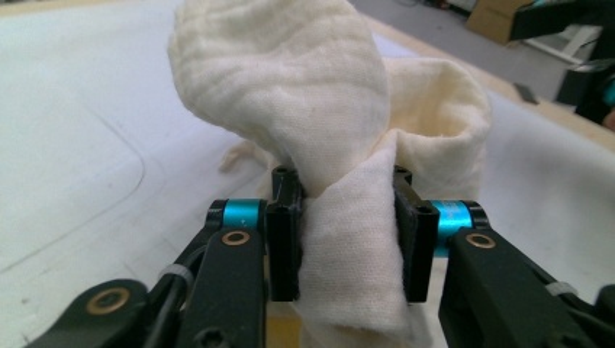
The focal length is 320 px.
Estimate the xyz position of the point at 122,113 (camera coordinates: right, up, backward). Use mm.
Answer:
(-126, 41, -213)

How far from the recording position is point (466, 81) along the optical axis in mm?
119

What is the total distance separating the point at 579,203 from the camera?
246mm

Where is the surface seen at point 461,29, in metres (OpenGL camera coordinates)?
(1.289, 1.210, -2.617)

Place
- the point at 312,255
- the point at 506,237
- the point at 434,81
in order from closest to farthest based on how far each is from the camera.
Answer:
the point at 312,255, the point at 434,81, the point at 506,237

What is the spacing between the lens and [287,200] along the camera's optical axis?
0.080 m

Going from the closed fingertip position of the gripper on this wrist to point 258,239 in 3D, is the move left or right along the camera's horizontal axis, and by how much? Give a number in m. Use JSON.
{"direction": "left", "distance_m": 0.021}

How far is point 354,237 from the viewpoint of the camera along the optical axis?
8.0cm

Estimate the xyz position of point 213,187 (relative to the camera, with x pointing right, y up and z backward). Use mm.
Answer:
(-55, -8, -186)

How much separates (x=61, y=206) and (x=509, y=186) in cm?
29.5

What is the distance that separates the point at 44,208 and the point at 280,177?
0.140m

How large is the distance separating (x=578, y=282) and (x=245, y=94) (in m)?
0.228

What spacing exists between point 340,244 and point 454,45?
268.2 cm

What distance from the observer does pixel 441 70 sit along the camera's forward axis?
0.404ft

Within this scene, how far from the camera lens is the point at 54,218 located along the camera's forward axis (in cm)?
15.4

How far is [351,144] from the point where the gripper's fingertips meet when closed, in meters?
0.027

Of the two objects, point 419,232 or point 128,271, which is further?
point 128,271

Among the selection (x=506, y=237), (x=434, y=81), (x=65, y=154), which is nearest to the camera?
(x=434, y=81)

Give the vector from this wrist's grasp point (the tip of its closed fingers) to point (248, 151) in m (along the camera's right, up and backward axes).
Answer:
(-0.049, 0.023, -0.099)

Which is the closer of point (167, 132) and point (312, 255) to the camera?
point (312, 255)

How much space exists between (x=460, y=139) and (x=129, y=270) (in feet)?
0.489

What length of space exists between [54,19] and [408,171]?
338mm

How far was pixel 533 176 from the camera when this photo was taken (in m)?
0.260

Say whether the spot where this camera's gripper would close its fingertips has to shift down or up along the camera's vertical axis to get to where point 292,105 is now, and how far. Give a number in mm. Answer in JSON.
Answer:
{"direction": "up", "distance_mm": 27}

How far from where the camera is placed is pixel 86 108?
210mm

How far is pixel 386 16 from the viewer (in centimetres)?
246.0

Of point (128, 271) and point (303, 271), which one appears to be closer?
point (303, 271)
